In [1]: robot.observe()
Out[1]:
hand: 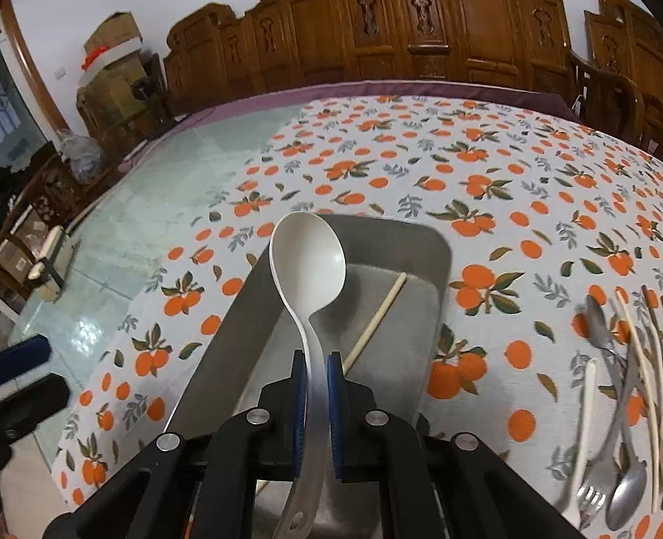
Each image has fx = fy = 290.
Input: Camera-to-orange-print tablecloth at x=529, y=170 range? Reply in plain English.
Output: 11.1 in from the camera.
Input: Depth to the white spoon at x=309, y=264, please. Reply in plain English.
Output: That's 6.8 in.
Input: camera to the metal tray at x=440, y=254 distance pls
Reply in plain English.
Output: Its depth is about 7.0 in.
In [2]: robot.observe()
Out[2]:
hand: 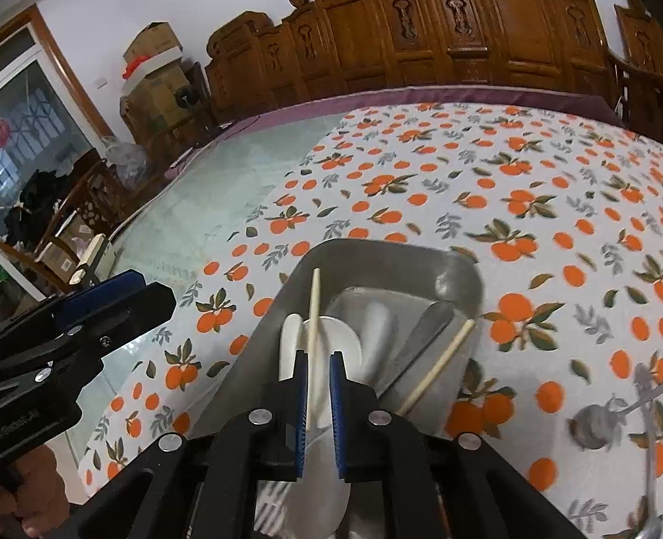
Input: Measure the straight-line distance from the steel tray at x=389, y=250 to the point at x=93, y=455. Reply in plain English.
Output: roughly 15.1 in
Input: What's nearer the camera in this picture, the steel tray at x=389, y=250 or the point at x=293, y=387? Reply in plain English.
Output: The point at x=293, y=387 is in front.
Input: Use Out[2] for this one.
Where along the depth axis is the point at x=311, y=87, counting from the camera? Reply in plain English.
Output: The point at x=311, y=87 sits about 47.9 in away.
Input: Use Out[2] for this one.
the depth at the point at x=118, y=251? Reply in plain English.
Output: I'd say 22.1 in.
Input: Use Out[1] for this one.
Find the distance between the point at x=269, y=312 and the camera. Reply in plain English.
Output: The camera is 8.2 in from the point at x=269, y=312.
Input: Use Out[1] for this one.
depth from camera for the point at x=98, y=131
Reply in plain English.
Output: 46.8 in or so.
